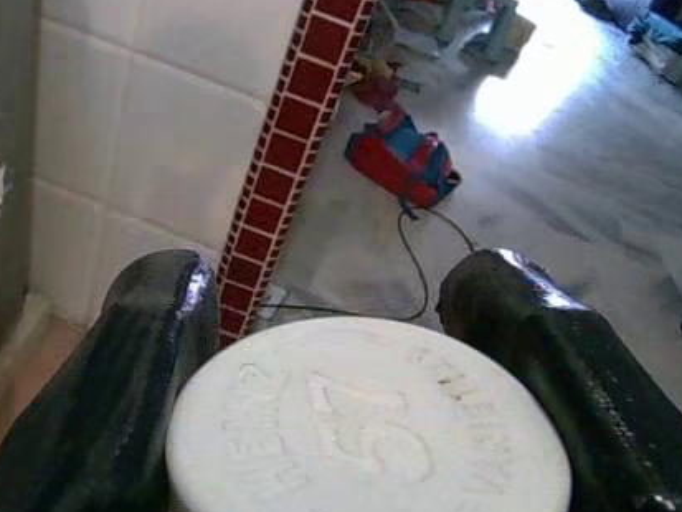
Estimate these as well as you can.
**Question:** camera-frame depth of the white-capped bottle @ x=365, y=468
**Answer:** It's about 0.061m away.

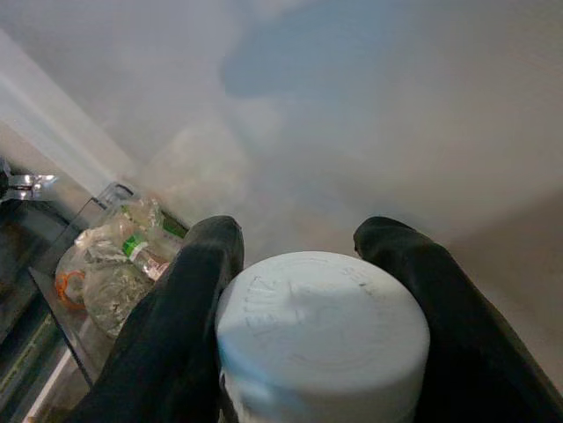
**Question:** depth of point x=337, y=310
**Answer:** It's about 0.063m away.

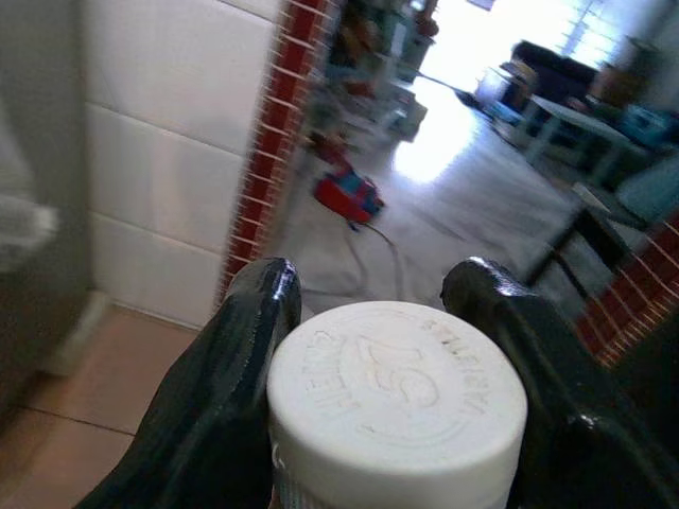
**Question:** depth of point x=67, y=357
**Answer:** It's about 0.849m away.

